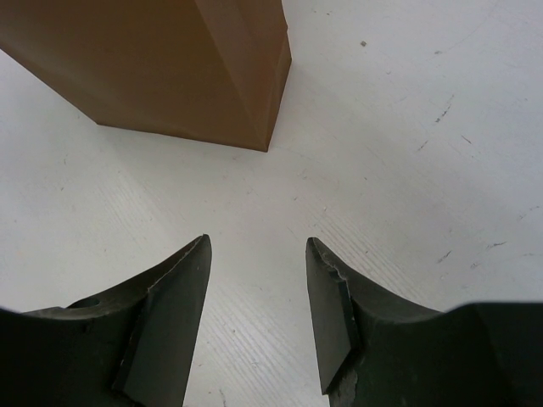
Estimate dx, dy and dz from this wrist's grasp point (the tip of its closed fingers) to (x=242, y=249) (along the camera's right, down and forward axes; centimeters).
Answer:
(-2.2, 2.3, 17.1)

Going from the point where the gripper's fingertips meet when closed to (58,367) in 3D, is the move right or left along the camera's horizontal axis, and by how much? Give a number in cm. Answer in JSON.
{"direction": "left", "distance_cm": 2.6}

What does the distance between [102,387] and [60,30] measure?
0.753 ft

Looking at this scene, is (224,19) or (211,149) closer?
(224,19)

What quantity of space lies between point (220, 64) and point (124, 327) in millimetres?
177

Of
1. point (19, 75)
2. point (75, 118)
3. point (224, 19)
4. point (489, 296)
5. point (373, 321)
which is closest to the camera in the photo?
point (373, 321)

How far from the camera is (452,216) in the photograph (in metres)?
0.292

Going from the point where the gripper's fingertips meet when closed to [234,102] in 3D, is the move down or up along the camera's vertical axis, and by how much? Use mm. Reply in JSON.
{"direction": "up", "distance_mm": 96}

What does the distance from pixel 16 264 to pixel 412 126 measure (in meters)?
0.443

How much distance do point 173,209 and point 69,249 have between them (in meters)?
0.124

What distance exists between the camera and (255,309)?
0.305 m

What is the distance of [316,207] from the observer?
317 mm

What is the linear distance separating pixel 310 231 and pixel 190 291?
0.683ft

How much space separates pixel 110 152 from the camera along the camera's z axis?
0.374 metres

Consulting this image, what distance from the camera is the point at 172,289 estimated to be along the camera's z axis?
0.311 ft

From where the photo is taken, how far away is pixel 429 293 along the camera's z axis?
282 mm

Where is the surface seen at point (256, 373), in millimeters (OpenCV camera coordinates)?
(-13, 146, 292)

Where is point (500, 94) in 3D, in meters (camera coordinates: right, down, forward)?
(0.215, -0.107, 0.309)

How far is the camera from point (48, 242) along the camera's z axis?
14.23 inches

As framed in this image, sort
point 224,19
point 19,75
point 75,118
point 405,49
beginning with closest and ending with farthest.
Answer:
1. point 224,19
2. point 405,49
3. point 75,118
4. point 19,75

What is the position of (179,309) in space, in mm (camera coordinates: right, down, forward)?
(-28, 31, 102)

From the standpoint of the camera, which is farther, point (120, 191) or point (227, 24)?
point (120, 191)

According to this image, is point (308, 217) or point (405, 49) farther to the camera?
point (405, 49)

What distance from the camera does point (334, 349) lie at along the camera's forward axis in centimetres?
8.5

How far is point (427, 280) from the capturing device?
284mm

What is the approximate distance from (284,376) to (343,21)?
0.362m

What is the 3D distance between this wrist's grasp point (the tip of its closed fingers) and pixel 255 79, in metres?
0.162
